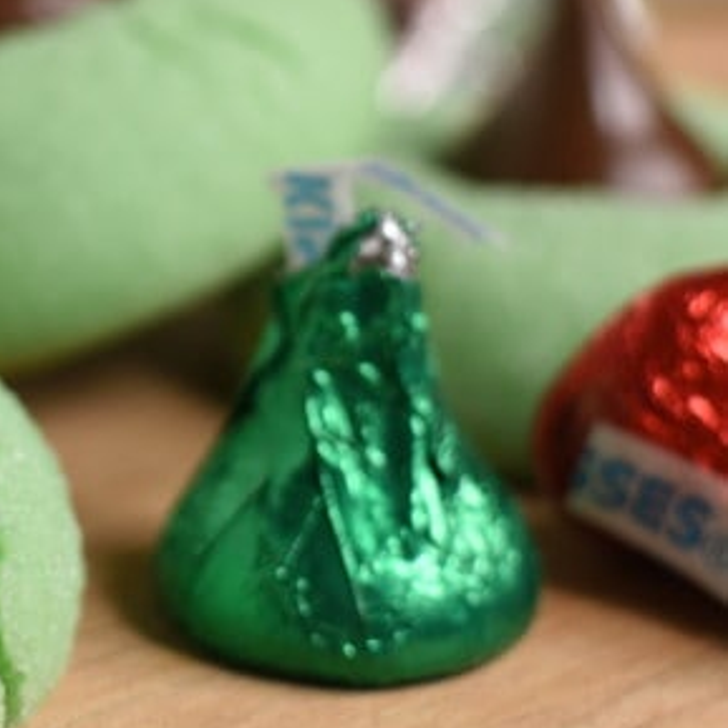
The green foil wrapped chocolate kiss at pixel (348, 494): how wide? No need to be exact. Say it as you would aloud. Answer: Two centimetres
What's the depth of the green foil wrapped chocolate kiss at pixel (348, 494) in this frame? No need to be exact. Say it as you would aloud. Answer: Thirty centimetres
